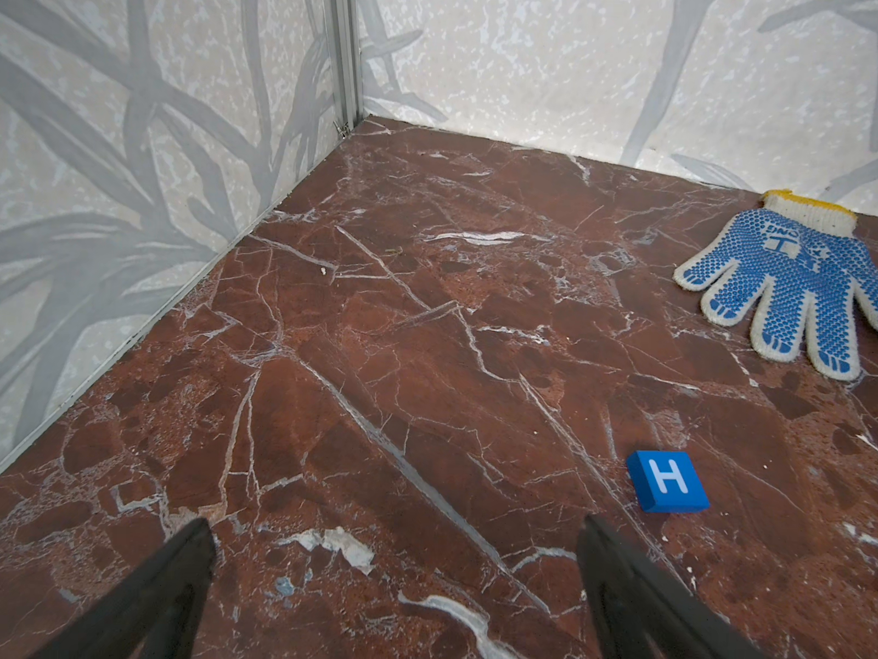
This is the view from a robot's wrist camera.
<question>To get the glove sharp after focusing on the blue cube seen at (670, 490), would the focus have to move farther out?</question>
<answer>yes</answer>
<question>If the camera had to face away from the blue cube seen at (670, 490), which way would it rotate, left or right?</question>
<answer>left</answer>
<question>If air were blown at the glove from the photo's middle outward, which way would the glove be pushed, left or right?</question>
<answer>right</answer>
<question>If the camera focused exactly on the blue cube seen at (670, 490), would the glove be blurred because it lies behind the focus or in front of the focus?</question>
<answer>behind the focus</answer>
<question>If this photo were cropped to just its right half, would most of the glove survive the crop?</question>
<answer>yes</answer>
